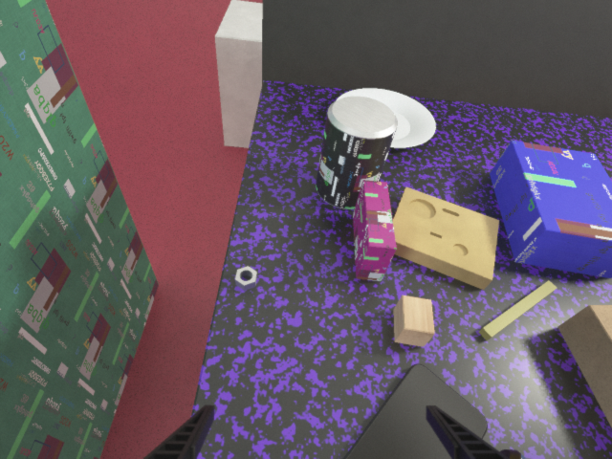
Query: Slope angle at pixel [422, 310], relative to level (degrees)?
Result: 0 deg
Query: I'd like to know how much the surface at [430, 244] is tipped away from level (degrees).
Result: 0 deg
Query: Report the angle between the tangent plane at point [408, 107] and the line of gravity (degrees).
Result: 69 deg
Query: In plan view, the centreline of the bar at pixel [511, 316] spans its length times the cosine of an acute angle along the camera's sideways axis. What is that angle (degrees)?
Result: 32 deg
